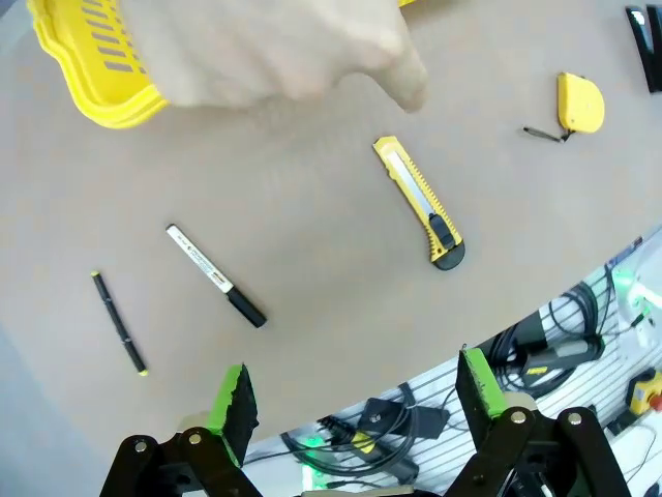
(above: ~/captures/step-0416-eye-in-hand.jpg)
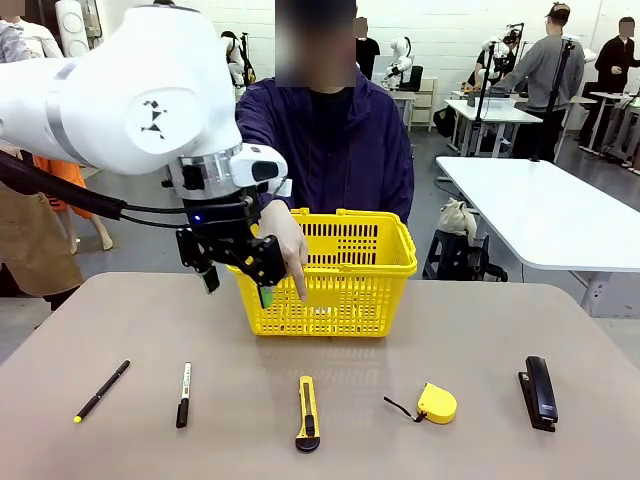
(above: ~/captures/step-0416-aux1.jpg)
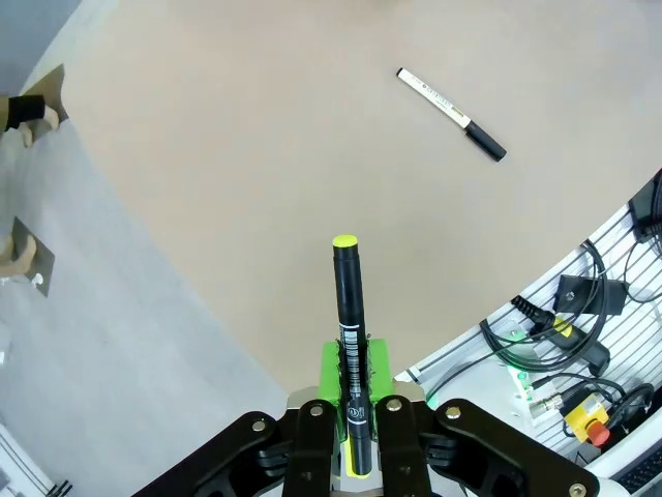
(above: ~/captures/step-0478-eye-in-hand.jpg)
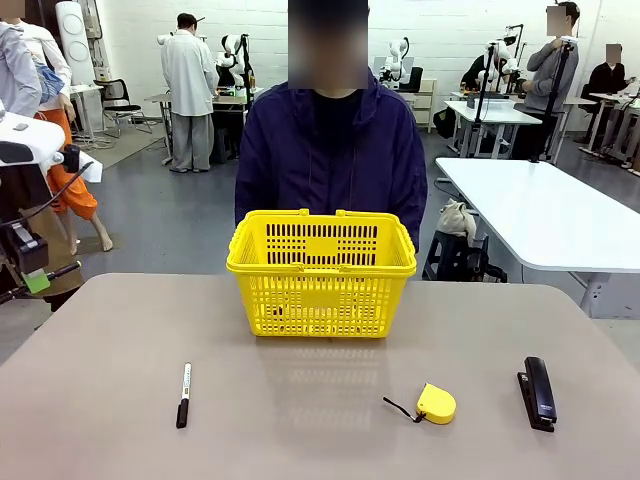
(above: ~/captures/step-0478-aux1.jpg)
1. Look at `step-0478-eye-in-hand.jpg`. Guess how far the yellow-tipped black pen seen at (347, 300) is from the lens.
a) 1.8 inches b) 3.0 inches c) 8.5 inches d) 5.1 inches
d
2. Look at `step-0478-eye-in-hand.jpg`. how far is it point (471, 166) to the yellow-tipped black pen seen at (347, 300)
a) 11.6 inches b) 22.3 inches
a
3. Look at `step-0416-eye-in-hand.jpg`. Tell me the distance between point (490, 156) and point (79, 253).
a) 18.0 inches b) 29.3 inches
a
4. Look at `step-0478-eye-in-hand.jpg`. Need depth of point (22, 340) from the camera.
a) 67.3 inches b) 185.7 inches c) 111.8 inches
a
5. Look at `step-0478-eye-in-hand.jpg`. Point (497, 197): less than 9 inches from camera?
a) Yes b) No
b
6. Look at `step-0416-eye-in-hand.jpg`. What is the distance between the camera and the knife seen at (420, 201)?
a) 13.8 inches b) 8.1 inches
a
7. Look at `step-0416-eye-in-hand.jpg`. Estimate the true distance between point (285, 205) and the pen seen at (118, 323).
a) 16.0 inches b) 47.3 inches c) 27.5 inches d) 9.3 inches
d
